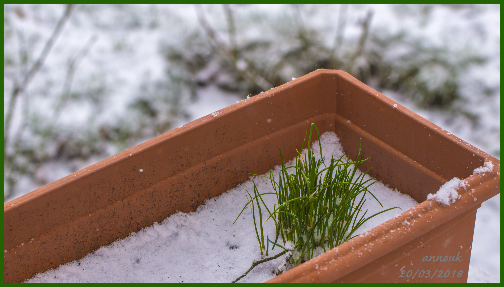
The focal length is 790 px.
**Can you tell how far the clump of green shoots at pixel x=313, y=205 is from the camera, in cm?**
54.8 cm

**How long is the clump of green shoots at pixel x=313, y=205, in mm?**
128 mm

